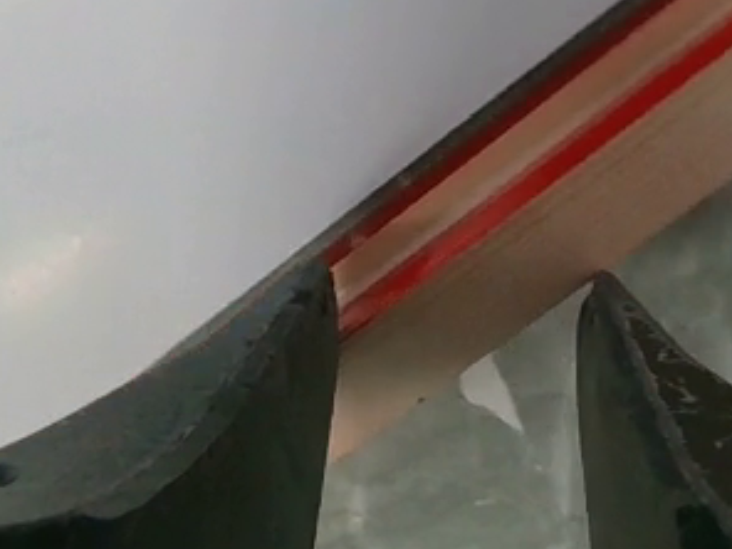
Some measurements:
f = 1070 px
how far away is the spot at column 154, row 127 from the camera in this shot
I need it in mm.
roughly 153 millimeters
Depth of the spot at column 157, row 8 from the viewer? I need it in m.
roughly 0.144 meters
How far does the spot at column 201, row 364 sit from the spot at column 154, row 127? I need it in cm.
roughly 5.5 centimeters
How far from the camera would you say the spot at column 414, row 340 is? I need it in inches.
roughly 6.4 inches
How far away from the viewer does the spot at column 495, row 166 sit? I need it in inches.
roughly 6.0 inches
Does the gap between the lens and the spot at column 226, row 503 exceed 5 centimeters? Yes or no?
yes
